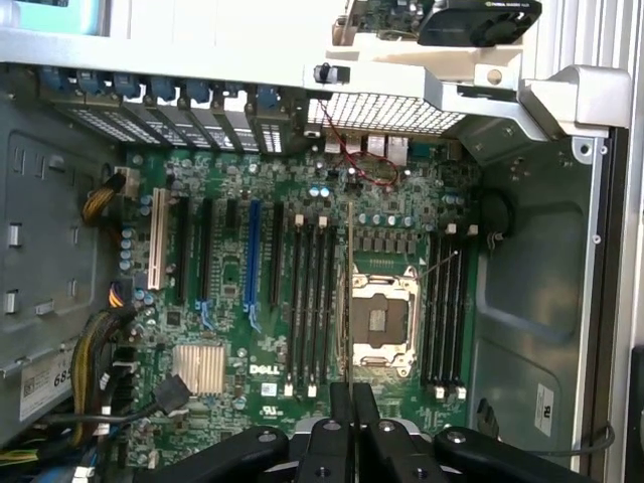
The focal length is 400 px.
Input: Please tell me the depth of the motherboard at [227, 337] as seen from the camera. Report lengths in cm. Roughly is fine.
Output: 36
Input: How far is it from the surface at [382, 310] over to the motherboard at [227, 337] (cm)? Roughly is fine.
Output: 14
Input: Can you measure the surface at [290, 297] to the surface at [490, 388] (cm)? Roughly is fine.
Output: 19
